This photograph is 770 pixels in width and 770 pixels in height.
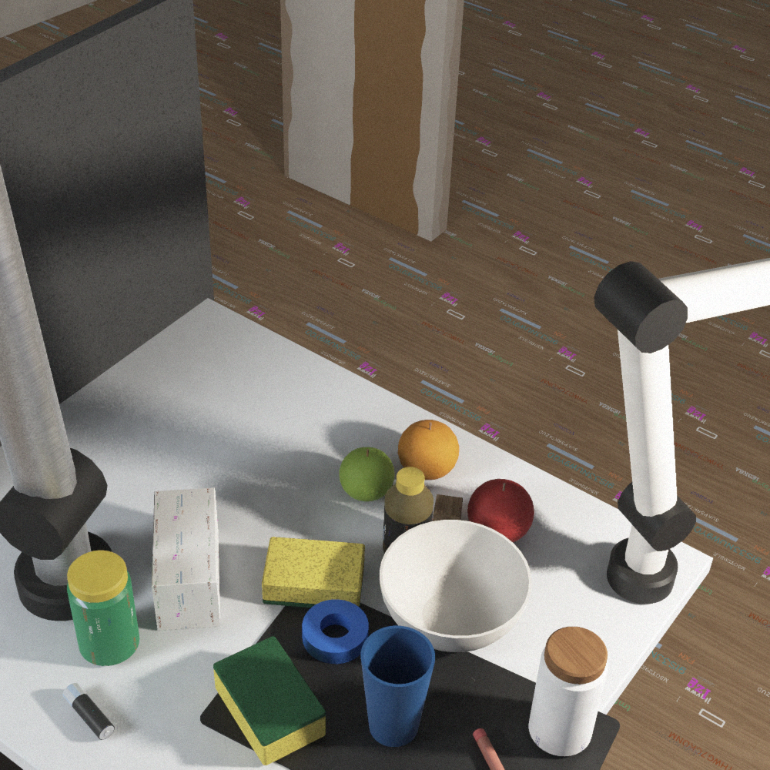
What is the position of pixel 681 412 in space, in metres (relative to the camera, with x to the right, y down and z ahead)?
(0.618, 0.057, 2.730)

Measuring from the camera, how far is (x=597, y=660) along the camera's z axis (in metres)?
1.200

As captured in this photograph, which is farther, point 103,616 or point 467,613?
point 467,613

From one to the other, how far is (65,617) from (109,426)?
11.77 inches

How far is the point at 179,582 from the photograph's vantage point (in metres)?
1.332

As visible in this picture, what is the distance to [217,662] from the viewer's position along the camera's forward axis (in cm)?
129.8

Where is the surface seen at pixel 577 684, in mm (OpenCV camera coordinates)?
(176, 274, 1198)

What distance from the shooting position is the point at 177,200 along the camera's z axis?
1.651m

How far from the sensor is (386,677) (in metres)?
1.282

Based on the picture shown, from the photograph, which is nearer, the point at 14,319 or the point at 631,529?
the point at 14,319

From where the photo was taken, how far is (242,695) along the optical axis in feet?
4.167

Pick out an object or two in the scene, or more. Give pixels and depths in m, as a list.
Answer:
- box (185,559): 1.355 m
- bowl (455,584): 1.424 m

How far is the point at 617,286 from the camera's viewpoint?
1131 millimetres

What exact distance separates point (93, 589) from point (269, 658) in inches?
7.33

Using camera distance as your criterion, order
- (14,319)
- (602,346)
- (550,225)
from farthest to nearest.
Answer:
1. (550,225)
2. (602,346)
3. (14,319)

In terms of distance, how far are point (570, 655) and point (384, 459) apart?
14.94 inches

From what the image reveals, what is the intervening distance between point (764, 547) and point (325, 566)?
1315mm

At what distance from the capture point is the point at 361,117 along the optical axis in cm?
306.8
